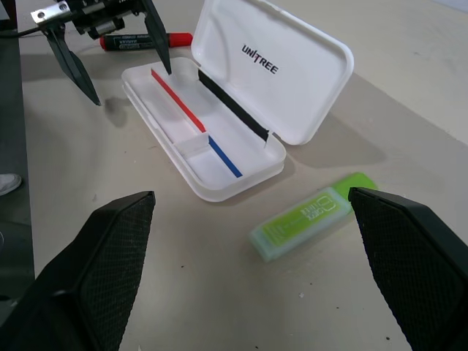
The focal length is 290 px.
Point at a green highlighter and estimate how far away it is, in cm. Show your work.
Pixel: (295, 226)
Opposite edges: (305, 200), (323, 229)
Size in the image = sqrt((323 - 305)^2 + (229 - 200)^2) = 34 px
True size: about 2.4 cm
Depth = focal length * true size / size in the image = 290 * 2.4 / 34 = 20.5 cm
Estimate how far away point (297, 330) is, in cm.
16.6
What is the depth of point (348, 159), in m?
0.265
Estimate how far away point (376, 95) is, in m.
0.341
